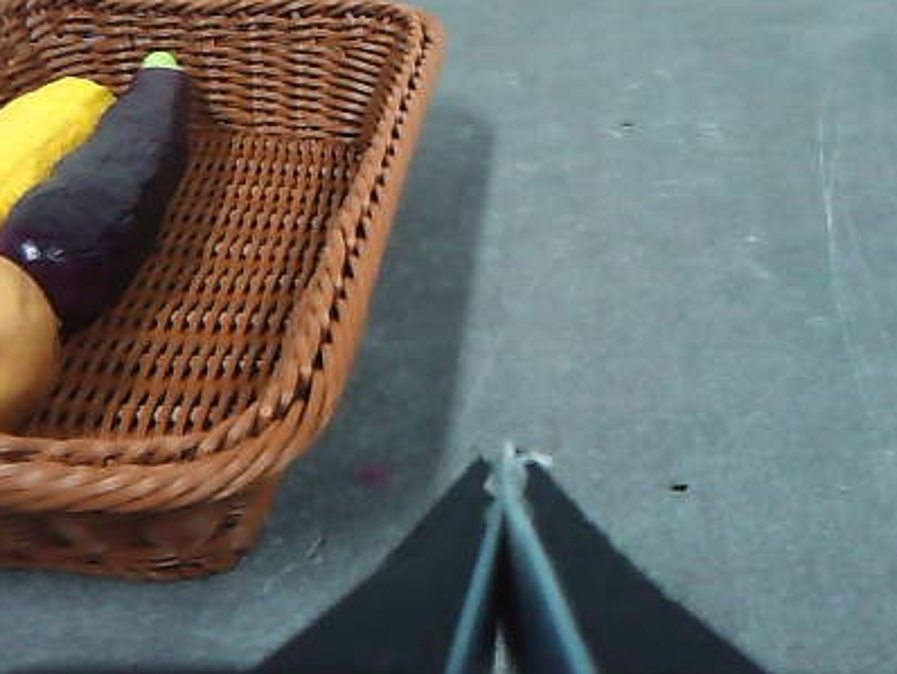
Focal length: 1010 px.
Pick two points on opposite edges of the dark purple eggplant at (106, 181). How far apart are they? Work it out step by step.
True size: about 4.1 cm
Opposite edges: (72, 151), (159, 229)
Size in the image = sqrt((159 - 72)^2 + (229 - 151)^2) = 117 px
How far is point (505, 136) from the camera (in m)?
0.48
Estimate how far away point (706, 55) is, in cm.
57.0
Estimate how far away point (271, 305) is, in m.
0.34
